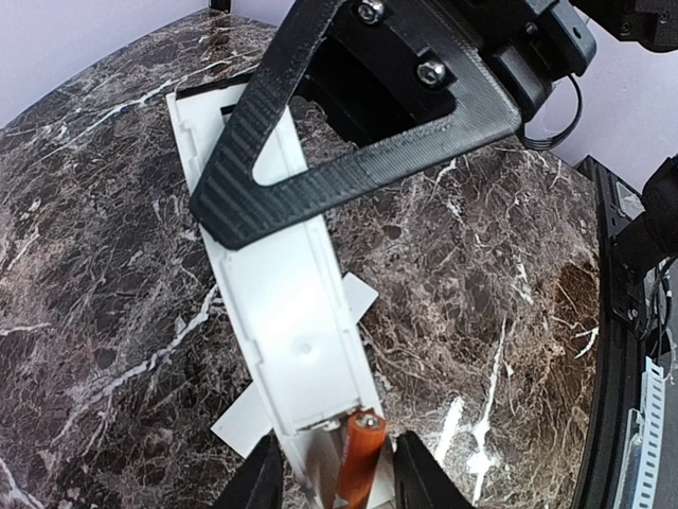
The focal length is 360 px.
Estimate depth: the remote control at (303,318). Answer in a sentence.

From the viewpoint of this photo, the remote control at (303,318) is 8.6 cm away.

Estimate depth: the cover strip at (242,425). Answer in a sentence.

From the viewpoint of this photo, the cover strip at (242,425) is 20.4 cm away.

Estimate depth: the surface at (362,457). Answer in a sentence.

From the viewpoint of this photo, the surface at (362,457) is 8.2 cm away.

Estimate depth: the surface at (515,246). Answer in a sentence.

From the viewpoint of this photo, the surface at (515,246) is 33.1 cm away.

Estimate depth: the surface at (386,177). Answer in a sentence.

From the viewpoint of this photo, the surface at (386,177) is 7.9 cm away.

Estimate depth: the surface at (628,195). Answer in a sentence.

From the viewpoint of this photo, the surface at (628,195) is 45.0 cm away.

